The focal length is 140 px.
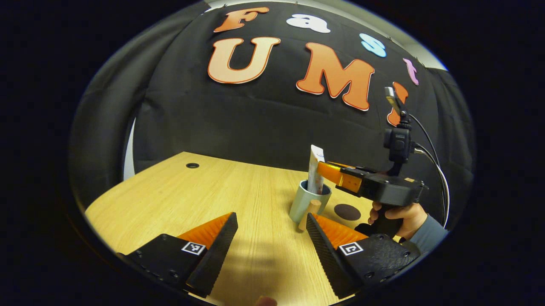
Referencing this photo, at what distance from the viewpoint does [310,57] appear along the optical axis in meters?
0.444

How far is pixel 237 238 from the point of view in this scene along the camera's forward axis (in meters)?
0.224

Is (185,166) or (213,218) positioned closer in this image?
(213,218)

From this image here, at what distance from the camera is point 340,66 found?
1.479 feet

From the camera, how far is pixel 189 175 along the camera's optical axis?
429 mm

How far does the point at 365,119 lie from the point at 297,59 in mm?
469

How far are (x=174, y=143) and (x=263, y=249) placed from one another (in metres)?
0.700

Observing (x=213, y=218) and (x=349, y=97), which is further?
(x=349, y=97)

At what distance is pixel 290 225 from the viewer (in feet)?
0.960

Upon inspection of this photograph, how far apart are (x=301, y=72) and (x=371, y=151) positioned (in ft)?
1.866

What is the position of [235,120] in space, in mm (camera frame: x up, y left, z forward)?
(178, 162, 571)

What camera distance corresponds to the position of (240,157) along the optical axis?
64.7 cm

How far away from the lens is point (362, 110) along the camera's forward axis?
54.2 centimetres

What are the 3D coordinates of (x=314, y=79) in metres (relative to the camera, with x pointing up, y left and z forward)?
(0.377, -0.189, 0.490)

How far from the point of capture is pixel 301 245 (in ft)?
0.743

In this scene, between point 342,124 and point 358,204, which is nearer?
point 358,204

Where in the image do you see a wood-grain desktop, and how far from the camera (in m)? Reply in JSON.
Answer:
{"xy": [213, 195], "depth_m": 0.356}

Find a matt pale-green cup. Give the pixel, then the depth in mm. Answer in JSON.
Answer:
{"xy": [300, 199], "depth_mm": 288}

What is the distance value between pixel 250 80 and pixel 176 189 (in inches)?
21.58
